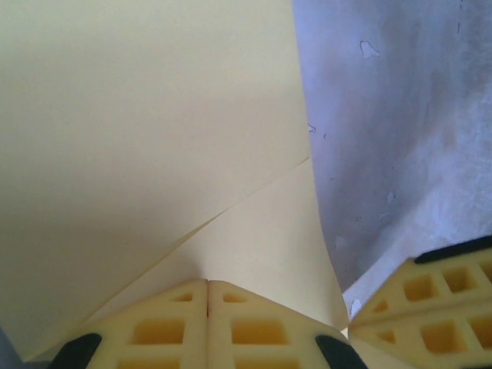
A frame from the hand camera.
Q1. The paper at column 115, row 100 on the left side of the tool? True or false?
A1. True

